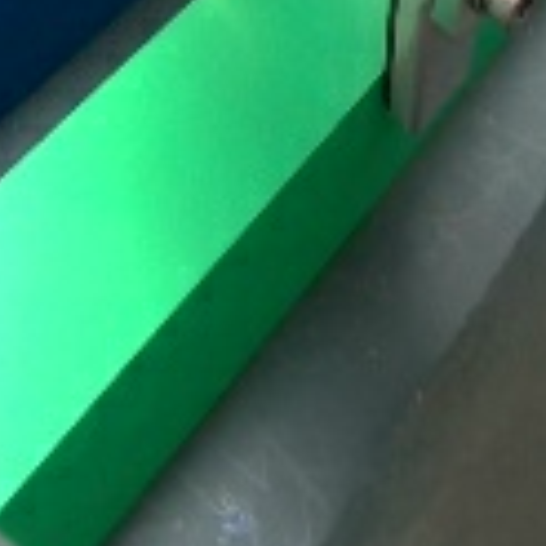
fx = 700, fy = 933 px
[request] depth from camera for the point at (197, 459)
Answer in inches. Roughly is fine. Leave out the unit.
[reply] 6
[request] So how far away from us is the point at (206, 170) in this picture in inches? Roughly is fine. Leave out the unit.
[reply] 5
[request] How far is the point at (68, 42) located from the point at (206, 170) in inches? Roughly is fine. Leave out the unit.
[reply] 3
